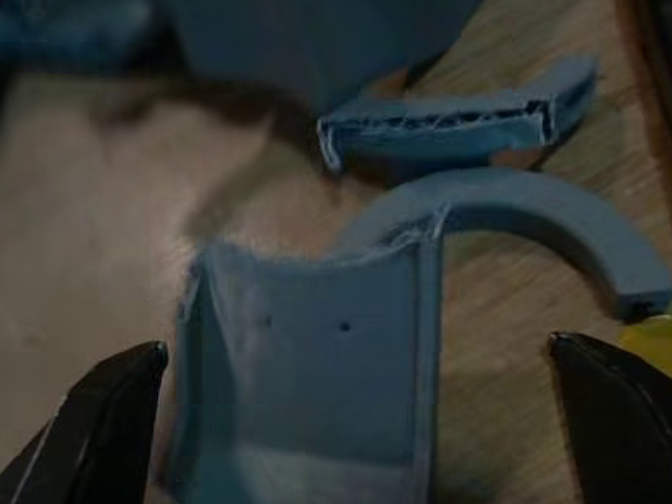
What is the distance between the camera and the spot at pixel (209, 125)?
16.9 centimeters
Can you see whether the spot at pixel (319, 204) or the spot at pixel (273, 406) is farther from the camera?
The spot at pixel (319, 204)
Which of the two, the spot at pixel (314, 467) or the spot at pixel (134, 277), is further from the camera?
The spot at pixel (134, 277)
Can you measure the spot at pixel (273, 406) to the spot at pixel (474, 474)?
3.4 centimeters
